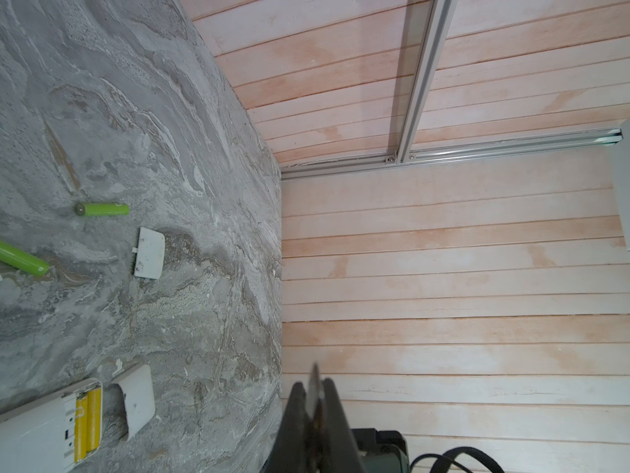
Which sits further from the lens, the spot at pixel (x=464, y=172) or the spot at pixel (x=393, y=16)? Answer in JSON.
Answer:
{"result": "spot at pixel (x=464, y=172)"}
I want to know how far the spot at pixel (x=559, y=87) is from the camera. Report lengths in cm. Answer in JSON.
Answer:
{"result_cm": 61.7}
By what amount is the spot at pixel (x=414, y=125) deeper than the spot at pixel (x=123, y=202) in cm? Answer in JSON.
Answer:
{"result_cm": 38.7}
